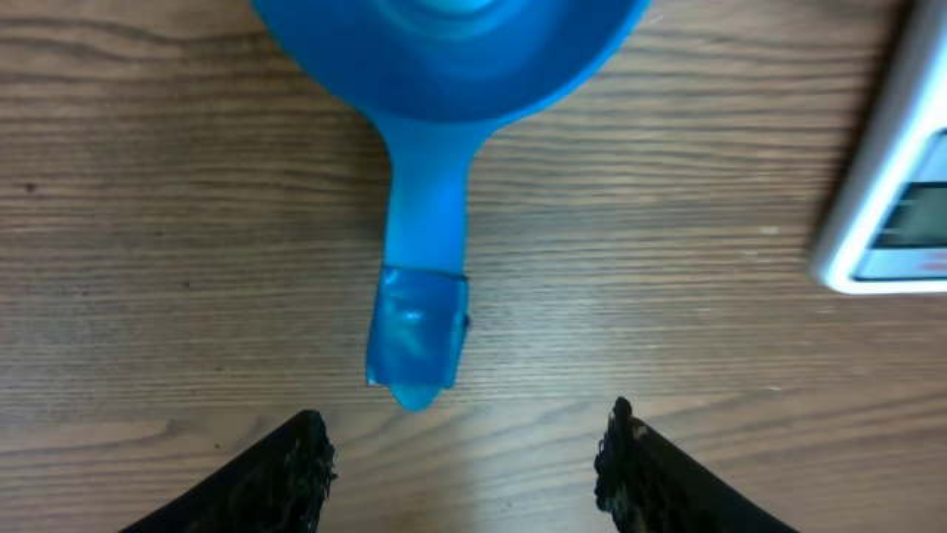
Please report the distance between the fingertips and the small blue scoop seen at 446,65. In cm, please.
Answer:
It's 10.1 centimetres.
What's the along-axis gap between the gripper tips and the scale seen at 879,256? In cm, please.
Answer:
7.6 centimetres ahead.
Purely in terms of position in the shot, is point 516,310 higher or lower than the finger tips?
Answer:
In the shot, point 516,310 appears higher than the finger tips.
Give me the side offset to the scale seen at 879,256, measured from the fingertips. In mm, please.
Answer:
It's 138 millimetres right.
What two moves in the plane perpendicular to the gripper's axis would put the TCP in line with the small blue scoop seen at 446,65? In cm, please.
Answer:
You'd move 0.8 centimetres left and 6.4 centimetres up.
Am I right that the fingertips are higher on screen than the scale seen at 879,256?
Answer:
No.
